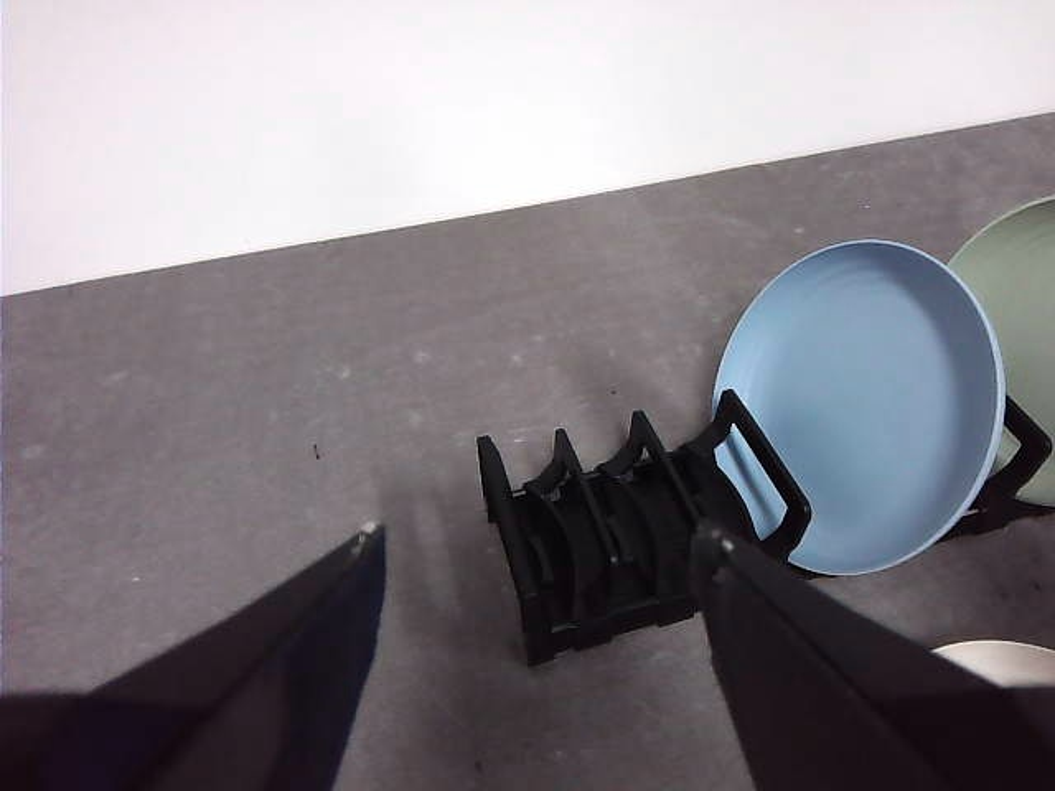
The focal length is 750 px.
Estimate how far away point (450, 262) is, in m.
0.751
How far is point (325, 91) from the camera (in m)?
0.686
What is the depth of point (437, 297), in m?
0.712
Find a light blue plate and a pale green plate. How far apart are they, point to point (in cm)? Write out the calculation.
Light blue plate: at (862, 358), depth: about 47.1 cm
Pale green plate: at (1006, 264), depth: about 51.7 cm
Difference across the image: about 13.6 cm
Depth difference = 51.7 - 47.1 = 4.6 cm
Distance = sqrt(difference across the image^2 + depth difference^2) = sqrt(13.6^2 + 4.6^2) = 14.4 cm
